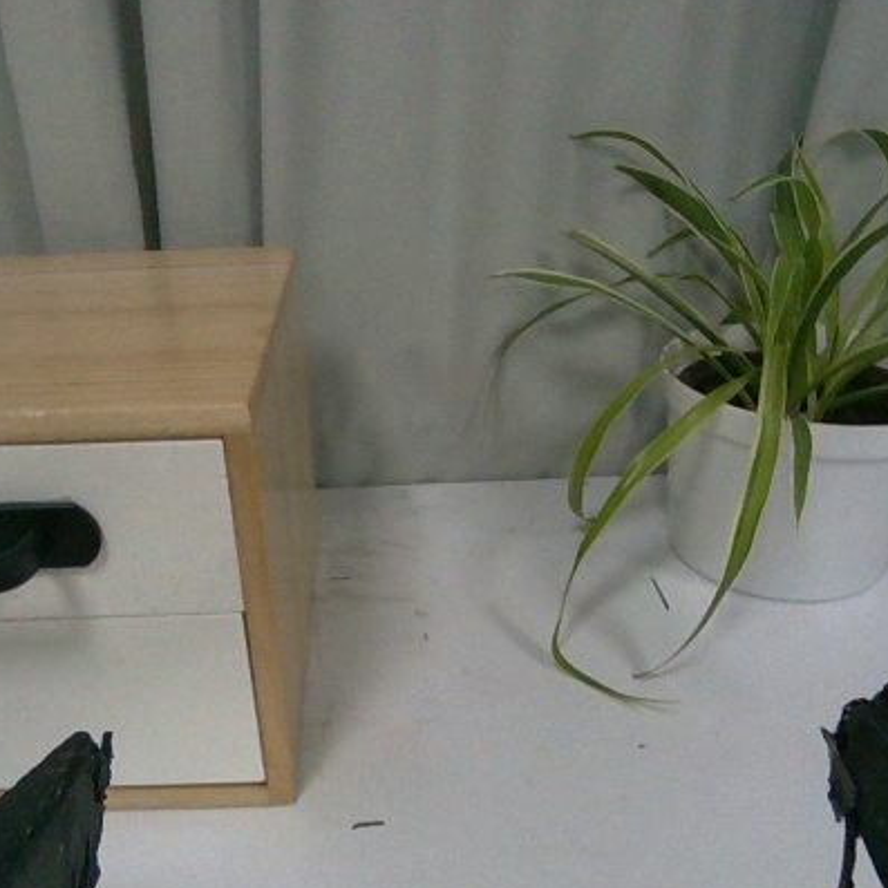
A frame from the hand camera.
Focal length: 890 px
[request] Operator question: is the drawer near x=168, y=515 on the right of the gripper?
[reply] No
